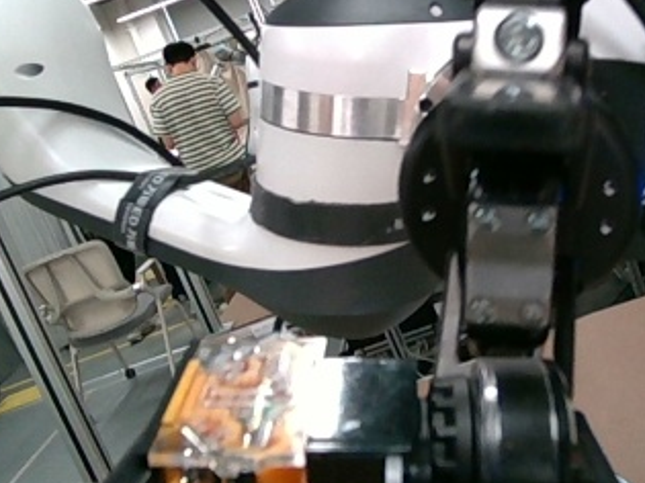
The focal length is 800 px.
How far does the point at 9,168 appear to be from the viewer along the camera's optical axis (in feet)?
1.424

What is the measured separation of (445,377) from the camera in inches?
5.41

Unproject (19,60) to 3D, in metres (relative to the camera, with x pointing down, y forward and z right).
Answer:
(-0.095, 0.427, -0.156)

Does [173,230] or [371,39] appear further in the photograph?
[173,230]

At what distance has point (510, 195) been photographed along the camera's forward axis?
0.187 meters

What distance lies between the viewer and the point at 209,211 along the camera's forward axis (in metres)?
0.382

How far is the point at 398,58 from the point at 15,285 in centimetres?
119.0

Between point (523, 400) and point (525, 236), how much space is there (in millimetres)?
63

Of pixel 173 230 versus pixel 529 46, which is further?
pixel 173 230

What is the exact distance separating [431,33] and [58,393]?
49.18 inches

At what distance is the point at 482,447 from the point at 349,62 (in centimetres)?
19.1

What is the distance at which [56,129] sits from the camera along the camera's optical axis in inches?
16.86

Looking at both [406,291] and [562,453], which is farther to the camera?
[406,291]

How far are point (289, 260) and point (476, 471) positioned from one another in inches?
8.72

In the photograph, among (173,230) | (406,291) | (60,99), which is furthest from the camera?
(60,99)

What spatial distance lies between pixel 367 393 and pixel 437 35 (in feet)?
0.591

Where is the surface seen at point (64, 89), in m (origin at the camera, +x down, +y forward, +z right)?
(-0.082, 0.438, -0.136)

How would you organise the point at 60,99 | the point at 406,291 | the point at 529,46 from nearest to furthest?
the point at 529,46 < the point at 406,291 < the point at 60,99

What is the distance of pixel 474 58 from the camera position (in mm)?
189

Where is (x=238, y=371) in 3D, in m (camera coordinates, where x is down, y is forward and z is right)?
(0.022, 0.141, -0.014)

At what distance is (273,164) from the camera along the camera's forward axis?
1.086ft

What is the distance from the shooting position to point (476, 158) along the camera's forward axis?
0.191m

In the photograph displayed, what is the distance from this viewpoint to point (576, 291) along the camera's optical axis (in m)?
0.222
